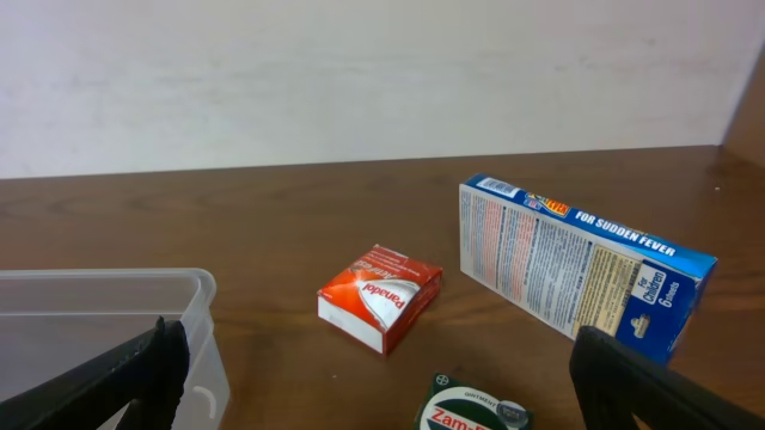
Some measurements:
Question: Would someone who claims the blue carton located at (579, 265) lies right of the image centre be mistaken?
Answer: no

Question: If you faced the camera, which of your ears, left or right, would be nearer to the blue carton located at (579, 265)?
Answer: left

